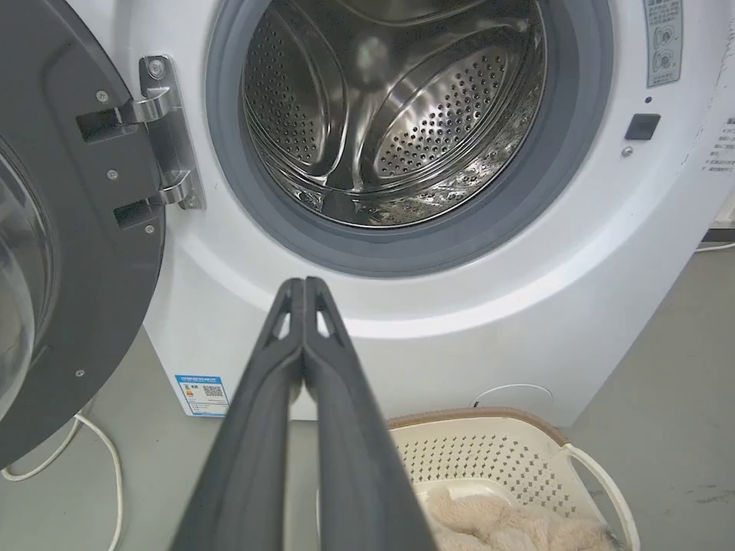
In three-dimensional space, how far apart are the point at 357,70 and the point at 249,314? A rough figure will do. About 48cm
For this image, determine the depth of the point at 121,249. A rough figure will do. About 29cm
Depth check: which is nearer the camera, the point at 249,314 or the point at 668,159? The point at 668,159
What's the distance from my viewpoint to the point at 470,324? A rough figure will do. About 46cm
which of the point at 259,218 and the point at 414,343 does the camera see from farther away The point at 414,343
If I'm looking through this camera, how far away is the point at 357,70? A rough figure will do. About 65cm
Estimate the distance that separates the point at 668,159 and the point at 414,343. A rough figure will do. About 30cm
